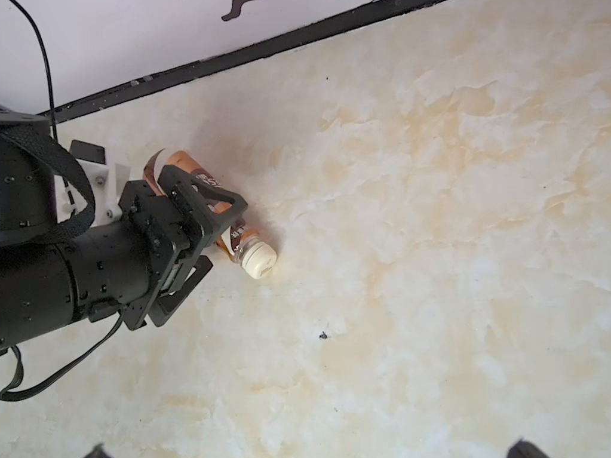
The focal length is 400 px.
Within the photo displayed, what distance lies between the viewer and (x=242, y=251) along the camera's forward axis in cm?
38.3

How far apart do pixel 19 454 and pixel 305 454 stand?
1.370 feet

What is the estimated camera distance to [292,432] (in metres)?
0.361

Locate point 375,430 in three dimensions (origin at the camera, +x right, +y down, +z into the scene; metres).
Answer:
(0.058, 0.156, 0.329)

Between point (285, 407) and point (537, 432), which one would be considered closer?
point (537, 432)

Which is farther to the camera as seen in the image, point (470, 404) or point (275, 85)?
point (275, 85)

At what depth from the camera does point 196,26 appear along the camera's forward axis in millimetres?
492

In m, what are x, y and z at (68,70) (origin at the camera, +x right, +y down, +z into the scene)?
(-0.334, -0.209, 0.576)

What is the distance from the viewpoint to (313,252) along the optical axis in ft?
1.272

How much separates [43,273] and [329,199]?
0.241 m

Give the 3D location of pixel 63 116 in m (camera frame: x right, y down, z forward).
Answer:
(-0.383, -0.167, 0.644)

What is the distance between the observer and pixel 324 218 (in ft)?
1.278

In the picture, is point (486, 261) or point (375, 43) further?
point (375, 43)

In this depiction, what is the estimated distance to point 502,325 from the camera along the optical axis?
0.303m

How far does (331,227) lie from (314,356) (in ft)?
0.372

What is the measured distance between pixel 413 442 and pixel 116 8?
1.720 feet

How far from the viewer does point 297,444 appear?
1.168 ft

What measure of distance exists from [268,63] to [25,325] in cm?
34.6

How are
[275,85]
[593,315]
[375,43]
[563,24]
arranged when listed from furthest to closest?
[275,85], [375,43], [563,24], [593,315]

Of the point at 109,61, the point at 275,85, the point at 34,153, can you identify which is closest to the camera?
the point at 34,153

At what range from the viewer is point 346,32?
43.9cm

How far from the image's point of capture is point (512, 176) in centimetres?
32.1

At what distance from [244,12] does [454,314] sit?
0.383 m
